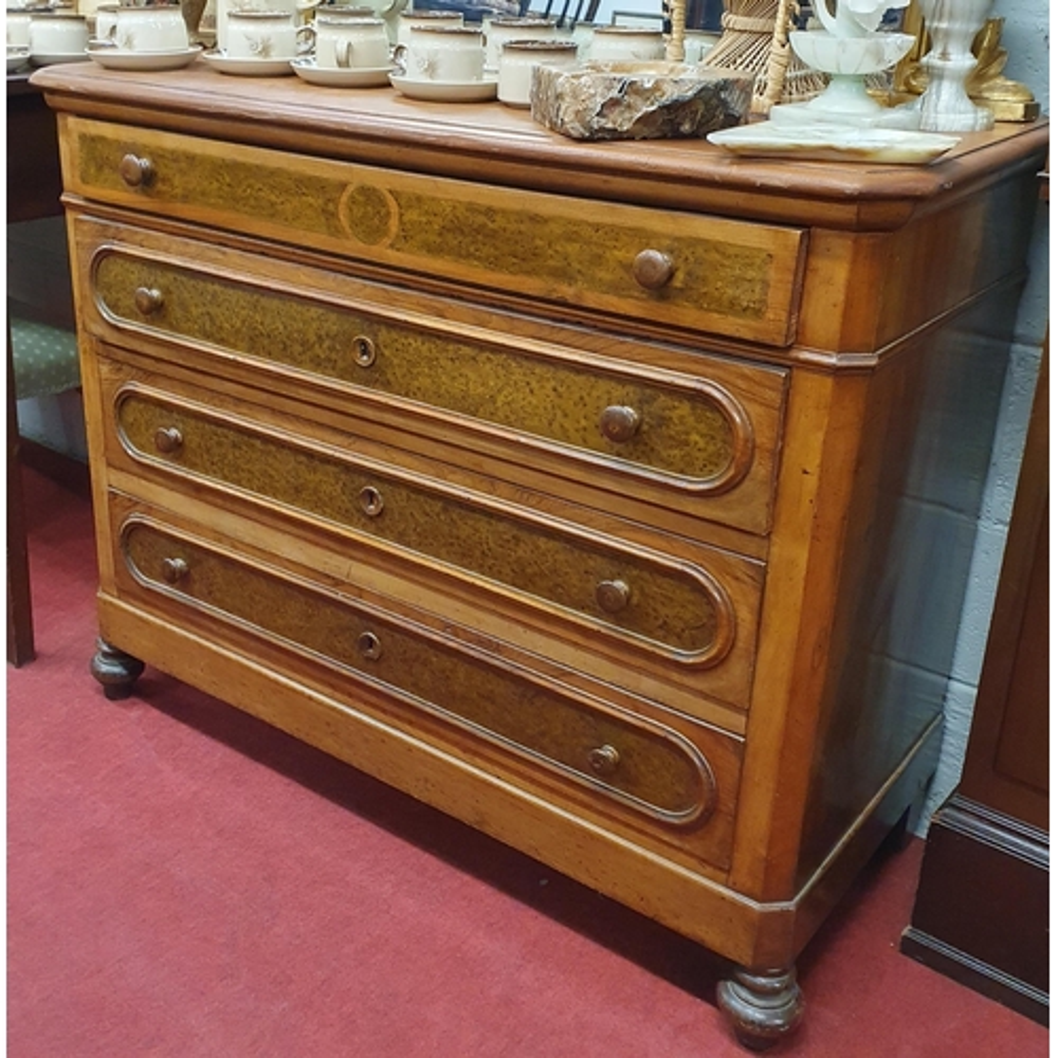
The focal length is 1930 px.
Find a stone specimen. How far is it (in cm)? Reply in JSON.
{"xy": [640, 100], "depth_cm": 202.4}
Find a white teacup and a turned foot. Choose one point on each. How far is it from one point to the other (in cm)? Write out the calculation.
White teacup: at (443, 53), depth: about 228.5 cm
Turned foot: at (762, 1006), depth: about 225.1 cm
Gap across the image: about 117.8 cm
Depth gap = 228.5 - 225.1 = 3.4 cm
Straight-line distance = sqrt(gap across the image^2 + depth gap^2) = sqrt(117.8^2 + 3.4^2) = 117.8 cm
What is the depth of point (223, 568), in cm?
262.0
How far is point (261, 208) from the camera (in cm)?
233.1
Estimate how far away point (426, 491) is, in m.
2.318
